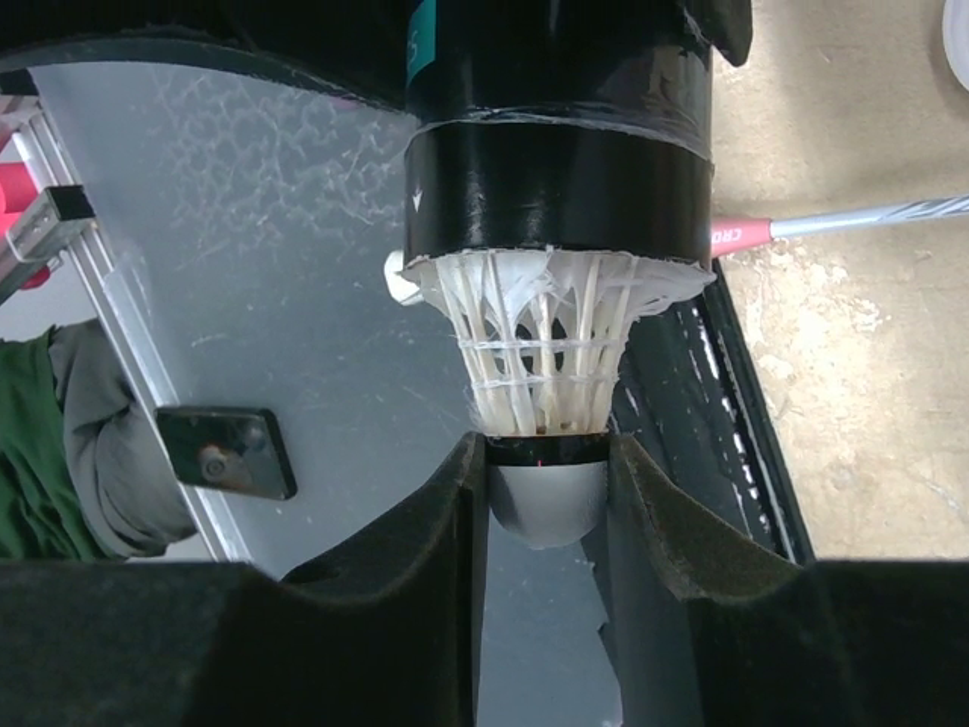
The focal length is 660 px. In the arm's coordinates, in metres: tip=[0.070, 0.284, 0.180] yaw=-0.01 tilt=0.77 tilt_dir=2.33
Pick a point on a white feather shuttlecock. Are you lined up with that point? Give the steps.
White feather shuttlecock: pixel (545, 343)
Where the gripper would land if lowered straight down: (776, 288)
Error right in the picture ~ 0.010 m, ignoring height (the point only appears left of the landing spot because of the viewpoint)
Error up in the picture ~ 0.030 m, ignoring height (the point only appears below the landing spot because of the viewpoint)
Picture right, in the arm's axes = (cos(yaw), sin(yaw)) = (cos(-0.01), sin(-0.01)) = (1.000, -0.010)
Picture up, in the arm's axes = (-sin(yaw), cos(yaw)) = (0.010, 1.000)
Move = error right * picture right + error up * picture up = 0.010 * (1.000, -0.010) + 0.030 * (0.010, 1.000) = (0.010, 0.030) m
New position = tip + move = (0.070, 0.284) + (0.010, 0.030) = (0.080, 0.314) m
Distance to move = sqrt(0.010**2 + 0.030**2) = 0.032 m
Lined up (within 0.02 m)? 0.032 >= 0.02, so no
